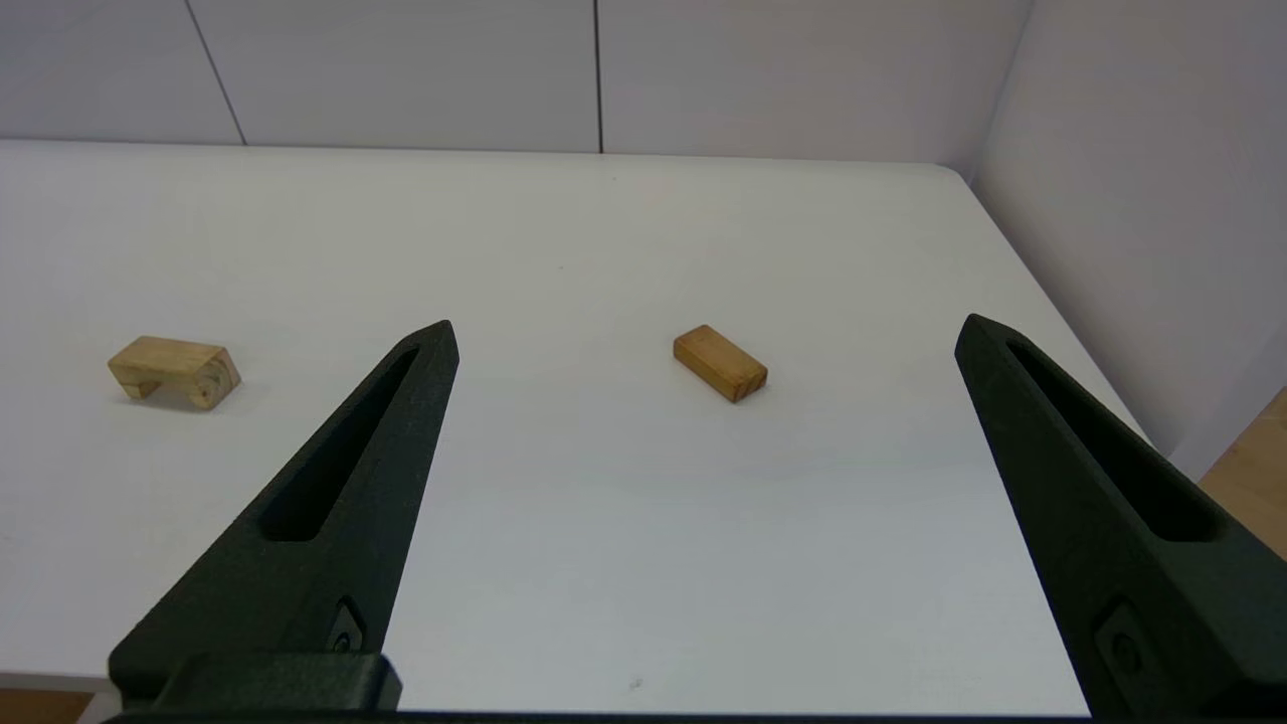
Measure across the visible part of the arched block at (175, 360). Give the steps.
Real size ≈ 3.4 cm
Edges: (171, 392), (178, 340)
Size in the image = sqrt((178 - 171)^2 + (392 - 340)^2) = 52 px
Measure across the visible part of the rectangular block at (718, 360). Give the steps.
Real size ≈ 6.5 cm
Edges: (682, 333), (756, 390)
Size in the image = sqrt((756 - 682)^2 + (390 - 333)^2) = 93 px
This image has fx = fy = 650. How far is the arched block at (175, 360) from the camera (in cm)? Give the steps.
Depth = focal length * real size / size in the image = 650 * 3.4 / 52 = 42.5 cm
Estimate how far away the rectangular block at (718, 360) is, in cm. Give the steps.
Depth = focal length * real size / size in the image = 650 * 6.5 / 93 = 45.4 cm
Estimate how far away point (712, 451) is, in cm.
40.1
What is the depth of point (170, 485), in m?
0.377
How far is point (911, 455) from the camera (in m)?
0.401
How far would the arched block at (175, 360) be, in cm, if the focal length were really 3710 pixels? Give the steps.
Depth = focal length * real size / size in the image = 3710 * 3.4 / 52 = 242.6 cm
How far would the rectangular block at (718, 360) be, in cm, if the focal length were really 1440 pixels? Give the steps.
Depth = focal length * real size / size in the image = 1440 * 6.5 / 93 = 100.6 cm
